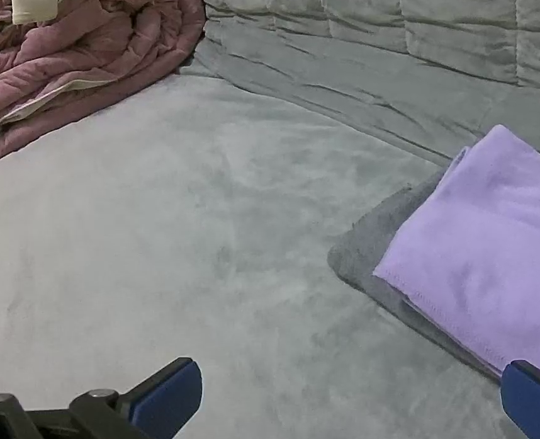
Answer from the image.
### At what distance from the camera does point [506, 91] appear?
411 mm.

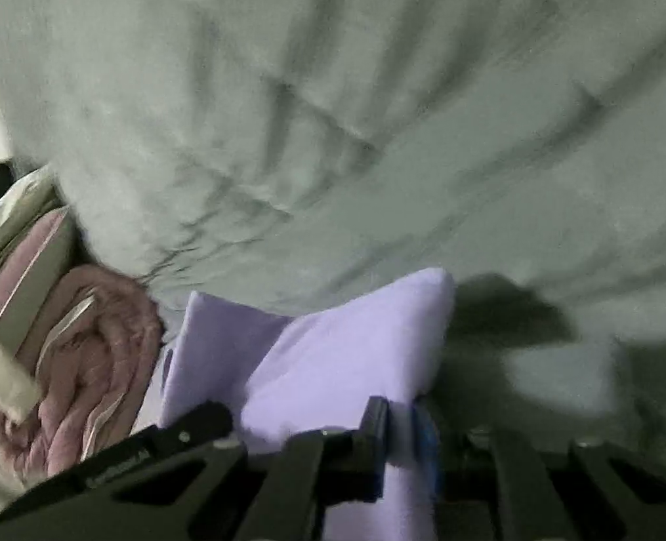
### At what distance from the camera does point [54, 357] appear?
883 mm.

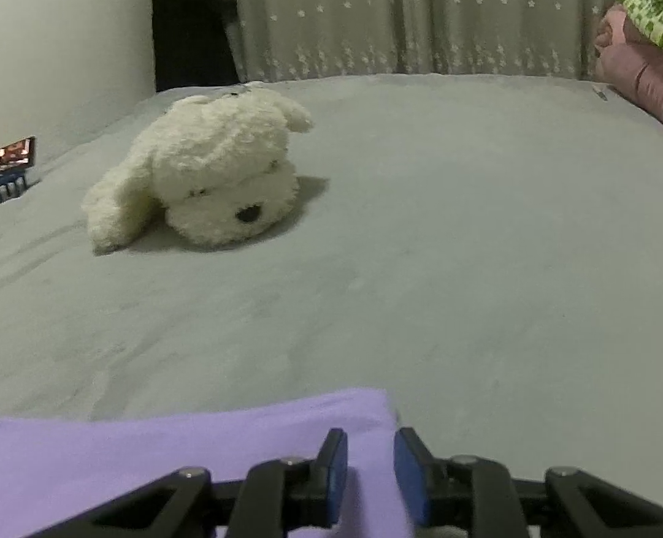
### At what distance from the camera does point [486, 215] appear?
359 mm.

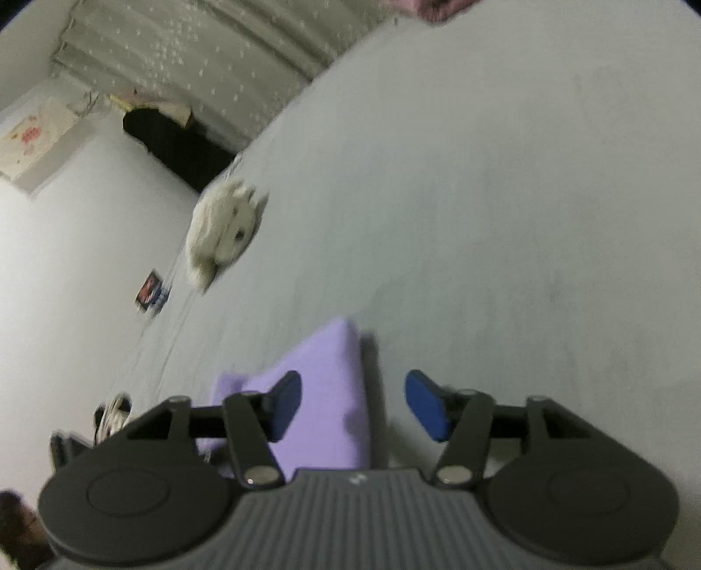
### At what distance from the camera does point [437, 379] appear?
173 mm.

